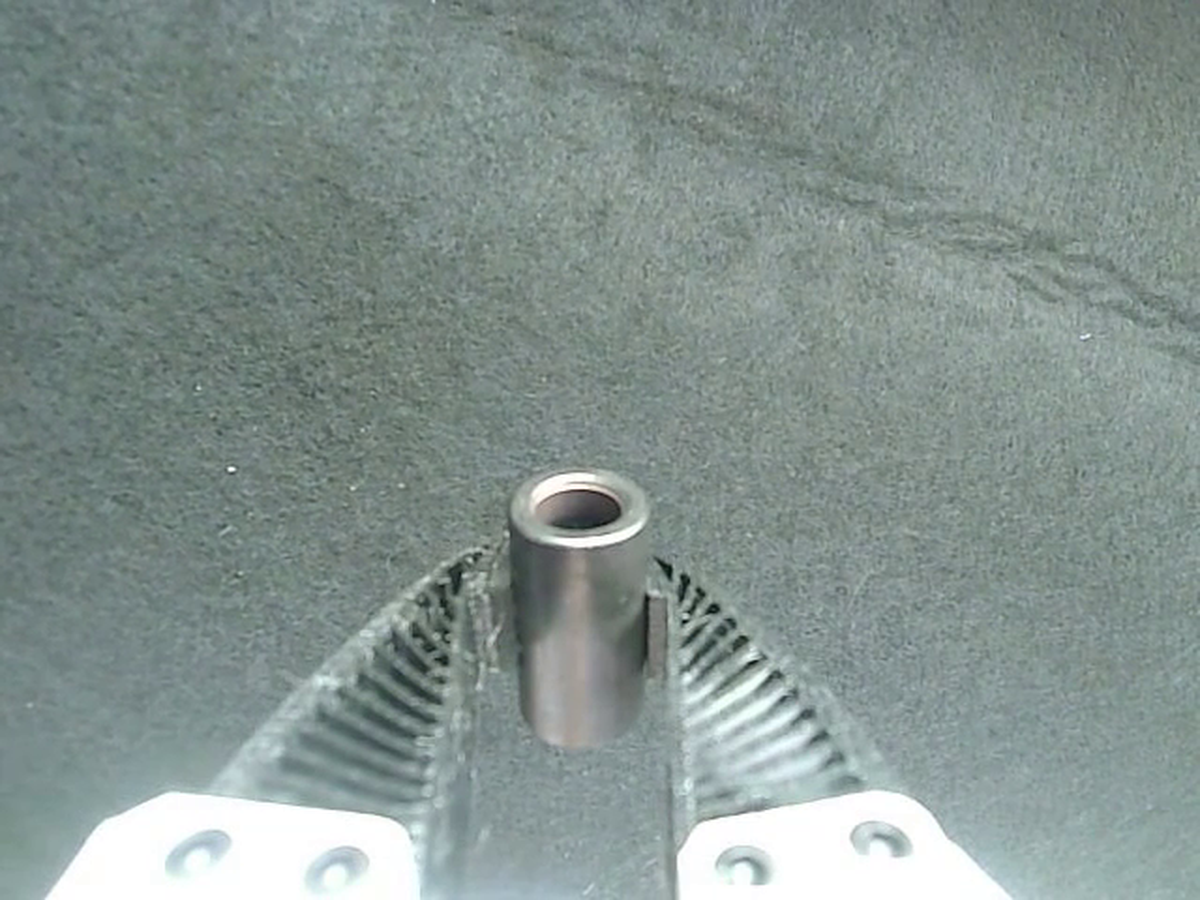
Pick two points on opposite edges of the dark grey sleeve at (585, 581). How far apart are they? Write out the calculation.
Real span ≈ 4.0 cm
Endpoints: (583, 471), (590, 746)
Span in the image = √((590 - 583)² + (746 - 471)²) = 275 px
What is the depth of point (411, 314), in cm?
17.3
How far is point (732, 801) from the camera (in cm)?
8.4
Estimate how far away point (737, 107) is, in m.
0.20
